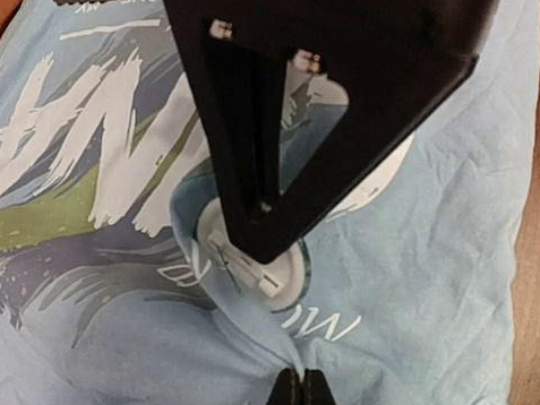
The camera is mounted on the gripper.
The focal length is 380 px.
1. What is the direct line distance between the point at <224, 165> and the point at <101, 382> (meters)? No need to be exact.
It's about 0.12 m.
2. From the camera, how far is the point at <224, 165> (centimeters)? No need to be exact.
Maybe 10 cm.
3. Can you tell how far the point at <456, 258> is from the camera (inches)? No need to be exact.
I'd say 6 in.
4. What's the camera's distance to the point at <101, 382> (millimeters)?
145 mm from the camera.
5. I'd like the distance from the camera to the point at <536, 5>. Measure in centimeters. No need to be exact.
Its depth is about 17 cm.
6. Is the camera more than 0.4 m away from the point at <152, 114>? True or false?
false
